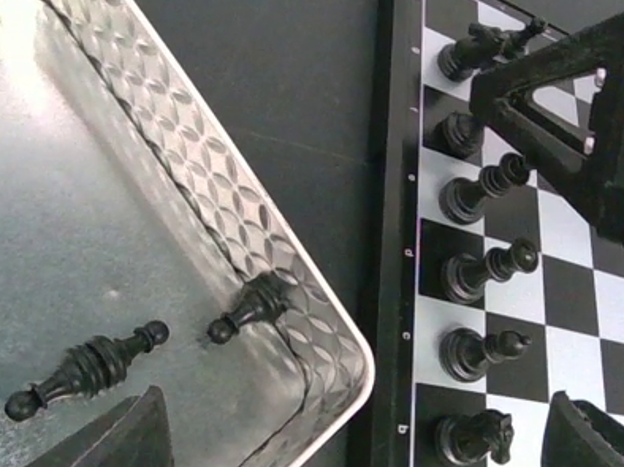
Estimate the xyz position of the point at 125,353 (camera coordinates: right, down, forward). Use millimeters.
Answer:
(-52, 34, 179)

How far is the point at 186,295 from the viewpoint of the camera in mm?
204

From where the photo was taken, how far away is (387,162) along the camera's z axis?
0.242 m

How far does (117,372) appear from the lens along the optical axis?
6.90 inches

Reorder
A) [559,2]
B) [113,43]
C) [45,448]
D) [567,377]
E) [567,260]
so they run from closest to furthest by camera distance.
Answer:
[45,448] → [113,43] → [567,377] → [567,260] → [559,2]

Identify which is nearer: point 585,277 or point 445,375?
point 445,375

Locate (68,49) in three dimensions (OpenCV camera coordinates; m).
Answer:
(-0.081, -0.062, 0.212)

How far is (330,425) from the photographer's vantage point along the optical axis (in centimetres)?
16.4

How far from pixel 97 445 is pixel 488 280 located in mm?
191

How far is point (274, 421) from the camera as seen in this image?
7.96 inches

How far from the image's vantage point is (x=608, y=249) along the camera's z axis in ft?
0.925

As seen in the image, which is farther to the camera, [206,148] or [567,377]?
[567,377]

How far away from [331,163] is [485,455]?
12.2cm

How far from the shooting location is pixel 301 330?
7.89 inches

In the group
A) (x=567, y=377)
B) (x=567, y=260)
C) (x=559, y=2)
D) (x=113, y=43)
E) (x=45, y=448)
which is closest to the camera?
(x=45, y=448)

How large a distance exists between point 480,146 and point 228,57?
111 millimetres

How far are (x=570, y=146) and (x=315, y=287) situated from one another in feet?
0.372

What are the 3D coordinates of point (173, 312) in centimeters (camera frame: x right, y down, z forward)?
(-4.3, 2.5, 20.0)

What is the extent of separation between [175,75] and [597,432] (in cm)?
14.2

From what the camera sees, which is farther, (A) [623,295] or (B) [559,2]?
(B) [559,2]

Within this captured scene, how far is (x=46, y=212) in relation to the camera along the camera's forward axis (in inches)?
7.63

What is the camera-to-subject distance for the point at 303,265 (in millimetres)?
177

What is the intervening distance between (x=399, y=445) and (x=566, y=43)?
0.464 ft
